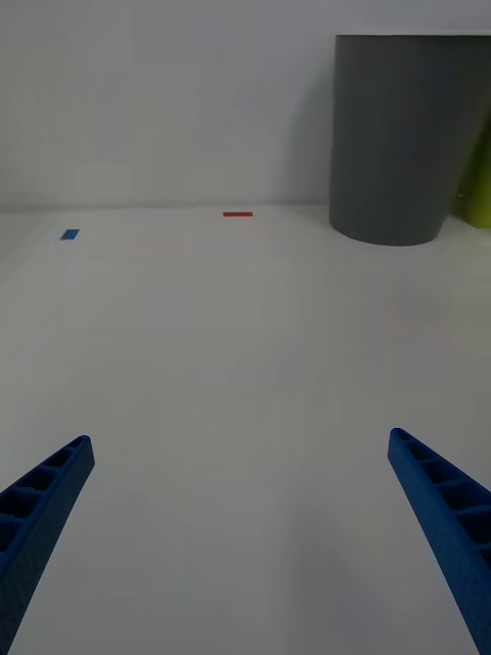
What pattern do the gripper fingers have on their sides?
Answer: They have a row of hollow openings separated by ribs.
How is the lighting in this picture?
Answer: The lighting is rather dim and soft, with faint shadows.
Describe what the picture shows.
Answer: Two blue gripper fingers reach over a mostly empty white surface, with a dark gray container and part of a yellow-green object at the right and small blue and red marks near the back.
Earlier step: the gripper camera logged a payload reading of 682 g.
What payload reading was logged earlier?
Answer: 682 g
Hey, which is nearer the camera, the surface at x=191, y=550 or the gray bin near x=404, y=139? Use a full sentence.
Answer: Between the surface at x=191, y=550 and the gray bin near x=404, y=139, the lens is nearest to the surface at x=191, y=550.
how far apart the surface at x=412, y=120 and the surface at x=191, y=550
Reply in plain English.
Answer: Straight-line distance, the surface at x=412, y=120 to the surface at x=191, y=550: 458 mm.
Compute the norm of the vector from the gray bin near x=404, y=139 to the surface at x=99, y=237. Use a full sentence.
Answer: The distance from the gray bin near x=404, y=139 to the surface at x=99, y=237 is 398 mm.
